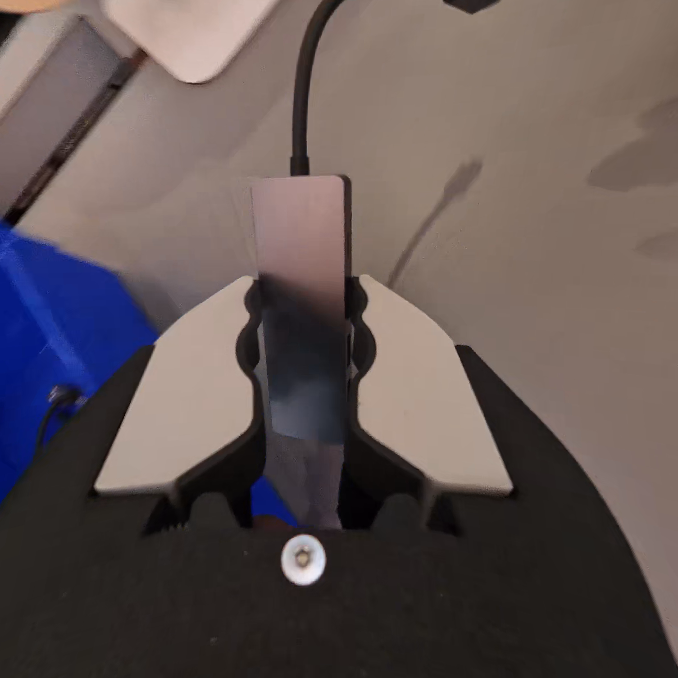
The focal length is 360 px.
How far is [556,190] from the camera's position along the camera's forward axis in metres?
0.219

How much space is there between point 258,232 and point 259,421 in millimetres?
70

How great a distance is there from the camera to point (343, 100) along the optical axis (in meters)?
0.250

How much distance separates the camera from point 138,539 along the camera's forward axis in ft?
0.179

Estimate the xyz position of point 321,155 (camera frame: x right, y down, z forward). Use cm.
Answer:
(-1.4, -13.5, 25.2)

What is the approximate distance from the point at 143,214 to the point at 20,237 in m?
0.096

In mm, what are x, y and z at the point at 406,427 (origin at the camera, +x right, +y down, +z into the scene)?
(13, 17, 75)

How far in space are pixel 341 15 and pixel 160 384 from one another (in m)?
0.308

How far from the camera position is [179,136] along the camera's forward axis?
0.921 feet

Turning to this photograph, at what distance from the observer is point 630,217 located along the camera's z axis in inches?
8.32

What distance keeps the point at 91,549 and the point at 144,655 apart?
0.062 ft

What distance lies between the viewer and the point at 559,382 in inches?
8.59

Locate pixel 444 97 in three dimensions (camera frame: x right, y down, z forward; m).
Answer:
(0.069, -0.162, 0.234)

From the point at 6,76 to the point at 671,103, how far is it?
570mm

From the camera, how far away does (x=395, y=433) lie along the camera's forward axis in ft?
0.242

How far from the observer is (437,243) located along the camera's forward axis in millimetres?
234

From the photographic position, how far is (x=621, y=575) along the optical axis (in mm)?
58

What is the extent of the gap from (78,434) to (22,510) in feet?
0.048
